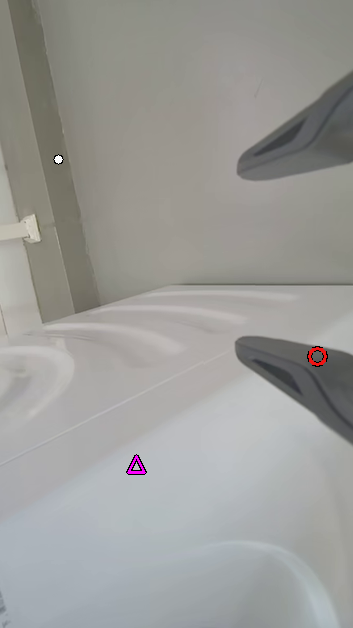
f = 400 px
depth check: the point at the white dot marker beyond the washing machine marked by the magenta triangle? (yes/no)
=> Yes.
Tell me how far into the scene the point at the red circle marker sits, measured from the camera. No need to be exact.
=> 0.09 meters.
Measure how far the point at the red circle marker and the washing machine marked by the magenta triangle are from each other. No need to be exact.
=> 0.18 meters.
